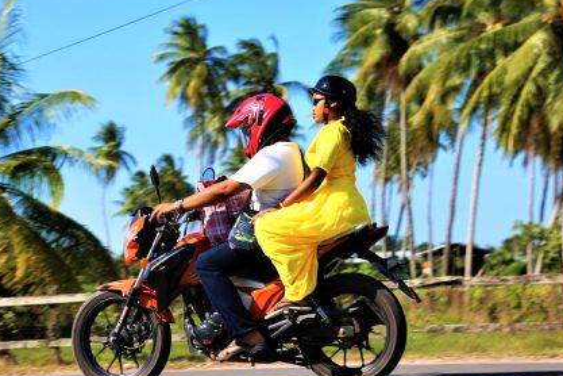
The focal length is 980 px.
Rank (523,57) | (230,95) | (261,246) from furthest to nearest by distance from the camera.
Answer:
(230,95) > (523,57) > (261,246)

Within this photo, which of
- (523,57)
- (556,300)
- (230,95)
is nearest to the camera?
(556,300)

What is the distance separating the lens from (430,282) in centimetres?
1244

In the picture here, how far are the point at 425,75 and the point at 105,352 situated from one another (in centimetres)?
2406

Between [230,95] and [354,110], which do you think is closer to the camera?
[354,110]

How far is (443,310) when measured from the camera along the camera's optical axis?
14.2 m

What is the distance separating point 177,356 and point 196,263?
5.17m

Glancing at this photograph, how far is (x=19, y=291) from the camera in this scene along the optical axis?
1559 cm

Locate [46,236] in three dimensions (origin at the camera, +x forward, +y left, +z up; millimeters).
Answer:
(16291, 3929, -802)

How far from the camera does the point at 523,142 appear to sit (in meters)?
29.2

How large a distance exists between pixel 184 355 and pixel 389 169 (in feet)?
124

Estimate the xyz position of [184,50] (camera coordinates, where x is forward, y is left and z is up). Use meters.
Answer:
(43.94, 4.36, 6.15)

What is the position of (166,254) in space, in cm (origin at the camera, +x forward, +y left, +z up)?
(677, 80, -46)

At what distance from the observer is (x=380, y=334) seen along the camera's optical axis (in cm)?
670

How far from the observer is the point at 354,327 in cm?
653

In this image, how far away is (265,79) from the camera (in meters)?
42.5

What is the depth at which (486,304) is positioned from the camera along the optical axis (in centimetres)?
1396

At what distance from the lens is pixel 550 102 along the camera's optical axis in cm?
2677

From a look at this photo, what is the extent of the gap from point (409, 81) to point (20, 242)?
24376 mm

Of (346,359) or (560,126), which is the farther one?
(560,126)

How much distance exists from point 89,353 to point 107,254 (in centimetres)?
970

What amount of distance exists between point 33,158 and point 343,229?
11.2 m

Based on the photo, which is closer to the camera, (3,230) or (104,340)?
(104,340)
